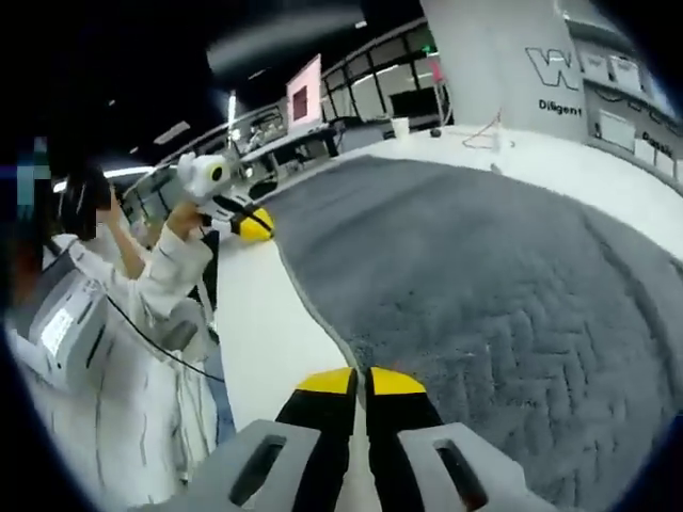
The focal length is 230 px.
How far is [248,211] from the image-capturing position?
0.297 m

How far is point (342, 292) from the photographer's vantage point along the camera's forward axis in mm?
171

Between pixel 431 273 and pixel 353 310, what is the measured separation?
0.211 feet

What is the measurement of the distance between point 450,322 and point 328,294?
9.3 cm

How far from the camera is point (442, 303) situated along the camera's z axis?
0.456 feet

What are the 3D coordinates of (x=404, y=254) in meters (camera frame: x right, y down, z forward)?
(0.045, -0.009, 0.188)

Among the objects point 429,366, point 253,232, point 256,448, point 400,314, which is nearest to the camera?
point 256,448

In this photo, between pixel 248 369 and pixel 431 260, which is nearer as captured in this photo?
pixel 248 369

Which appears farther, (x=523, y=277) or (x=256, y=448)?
(x=523, y=277)

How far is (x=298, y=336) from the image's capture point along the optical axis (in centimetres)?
14.9

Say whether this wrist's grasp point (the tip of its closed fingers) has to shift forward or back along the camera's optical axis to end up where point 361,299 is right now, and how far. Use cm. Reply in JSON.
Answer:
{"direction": "forward", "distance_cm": 3.3}

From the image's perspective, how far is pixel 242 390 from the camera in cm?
11.7

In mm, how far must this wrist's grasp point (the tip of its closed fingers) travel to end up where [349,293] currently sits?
54

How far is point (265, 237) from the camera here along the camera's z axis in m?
0.294

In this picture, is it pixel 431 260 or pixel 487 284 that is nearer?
pixel 487 284

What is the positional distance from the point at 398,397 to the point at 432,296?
0.281ft

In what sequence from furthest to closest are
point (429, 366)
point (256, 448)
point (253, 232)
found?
1. point (253, 232)
2. point (429, 366)
3. point (256, 448)

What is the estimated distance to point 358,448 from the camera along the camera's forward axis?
8.8cm

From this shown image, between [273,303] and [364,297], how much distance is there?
0.249ft

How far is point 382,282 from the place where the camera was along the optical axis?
169 millimetres

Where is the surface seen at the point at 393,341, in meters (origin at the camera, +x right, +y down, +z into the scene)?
(0.025, 0.046, 0.129)

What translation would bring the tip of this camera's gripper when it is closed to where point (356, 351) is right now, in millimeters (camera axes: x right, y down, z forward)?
(-8, -3, 2)

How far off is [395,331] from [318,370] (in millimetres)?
53

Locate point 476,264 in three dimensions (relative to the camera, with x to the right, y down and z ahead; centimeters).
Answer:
(9.2, -0.1, 15.0)

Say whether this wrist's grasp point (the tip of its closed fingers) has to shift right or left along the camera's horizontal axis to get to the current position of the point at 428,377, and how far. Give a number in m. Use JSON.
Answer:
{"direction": "right", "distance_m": 0.029}

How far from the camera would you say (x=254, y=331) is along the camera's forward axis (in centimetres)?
15.4

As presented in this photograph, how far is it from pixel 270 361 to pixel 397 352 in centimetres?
8.3
